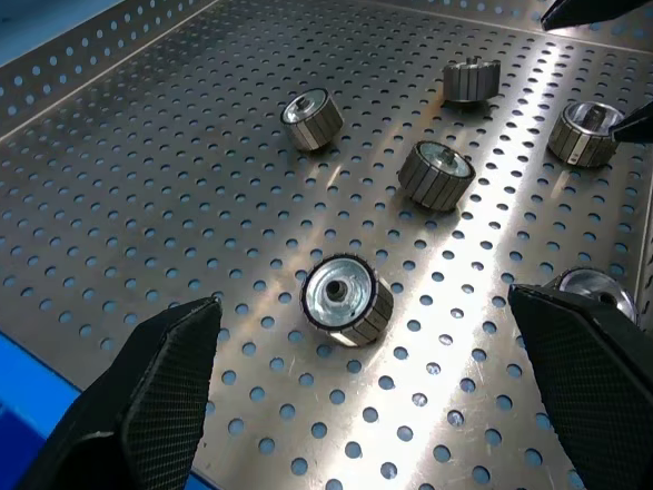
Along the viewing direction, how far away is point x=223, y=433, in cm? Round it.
18 cm.

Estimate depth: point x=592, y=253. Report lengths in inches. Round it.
About 9 in.

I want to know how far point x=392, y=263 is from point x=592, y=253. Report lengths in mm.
My estimate is 105 mm.

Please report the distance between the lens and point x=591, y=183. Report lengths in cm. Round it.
Close to 26 cm.

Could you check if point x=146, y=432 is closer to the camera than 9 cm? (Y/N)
Y.

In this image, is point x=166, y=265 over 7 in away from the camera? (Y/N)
Y.

